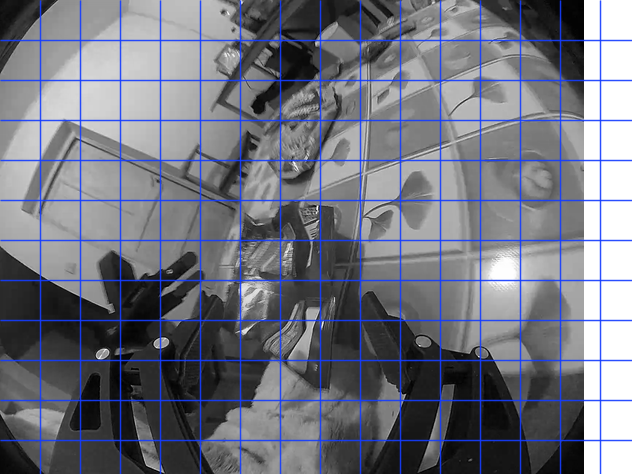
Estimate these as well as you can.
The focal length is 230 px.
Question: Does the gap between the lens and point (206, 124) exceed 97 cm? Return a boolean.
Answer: True

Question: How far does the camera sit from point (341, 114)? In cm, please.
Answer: 30.8 cm.

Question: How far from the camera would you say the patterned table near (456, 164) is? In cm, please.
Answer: 13.1 cm.

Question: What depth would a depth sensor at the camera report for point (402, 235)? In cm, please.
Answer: 15.6 cm.

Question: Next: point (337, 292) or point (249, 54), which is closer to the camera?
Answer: Point (337, 292).

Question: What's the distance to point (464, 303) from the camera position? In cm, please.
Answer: 9.8 cm.

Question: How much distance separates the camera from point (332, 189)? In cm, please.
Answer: 25.6 cm.

